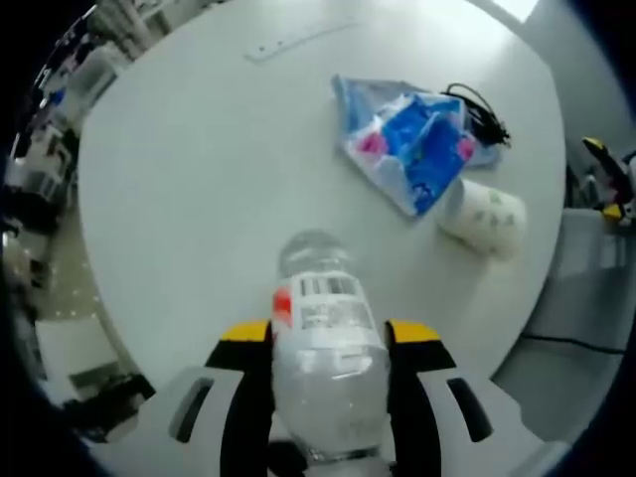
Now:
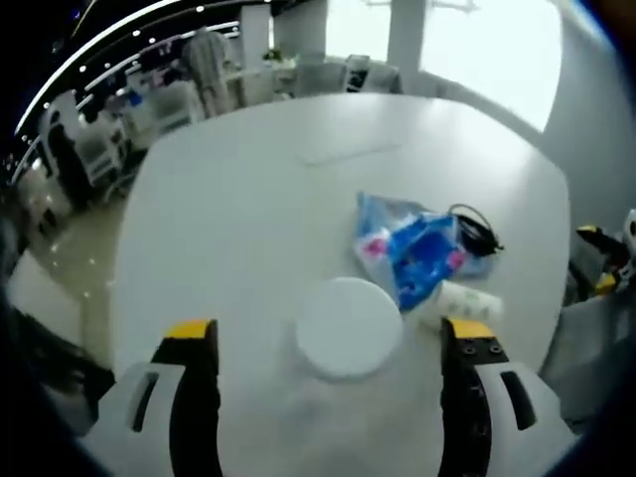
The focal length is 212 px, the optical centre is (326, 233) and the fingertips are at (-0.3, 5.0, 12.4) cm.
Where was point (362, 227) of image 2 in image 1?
[348, 119]
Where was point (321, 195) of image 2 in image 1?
[284, 91]
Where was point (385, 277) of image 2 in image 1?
[394, 183]
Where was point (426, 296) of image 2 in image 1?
[439, 197]
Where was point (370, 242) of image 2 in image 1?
[364, 139]
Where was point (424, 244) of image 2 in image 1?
[432, 135]
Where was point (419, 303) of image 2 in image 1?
[432, 205]
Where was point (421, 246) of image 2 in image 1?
[429, 138]
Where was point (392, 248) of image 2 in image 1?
[393, 143]
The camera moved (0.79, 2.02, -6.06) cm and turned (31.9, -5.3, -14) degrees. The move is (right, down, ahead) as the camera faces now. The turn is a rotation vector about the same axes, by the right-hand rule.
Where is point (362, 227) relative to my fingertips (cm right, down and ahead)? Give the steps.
Same point in image 1: (348, 119)
Lens distortion: too large to triangulate
Depth ≈ 27.7 cm
Right of the camera = (x - centre x) · depth / focal length = (362 - 326) · 27.7 / 212 = 4.7 cm
Down from the camera = (y - centre y) · depth / focal length = (227 - 233) · 27.7 / 212 = -0.8 cm
Offset = (right, down, depth) - fingertips = (4.7, -0.8, 27.7) - (-0.3, 5.0, 12.4) = (5.0, -5.8, 15.3) cm
Would closing now pinch that exact spot? no
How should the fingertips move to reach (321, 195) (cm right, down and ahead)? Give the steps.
Same point in image 1: (284, 91)
Lens distortion: too large to triangulate
Depth ≈ 35.7 cm
Right of the camera ≈ -0.9 cm
Down from the camera ≈ -6.6 cm
Offset = (right, down, depth) - fingertips = (-0.9, -6.6, 35.7) - (-0.3, 5.0, 12.4) = (-0.6, -11.6, 23.3) cm
Would closing now pinch that exact spot? no
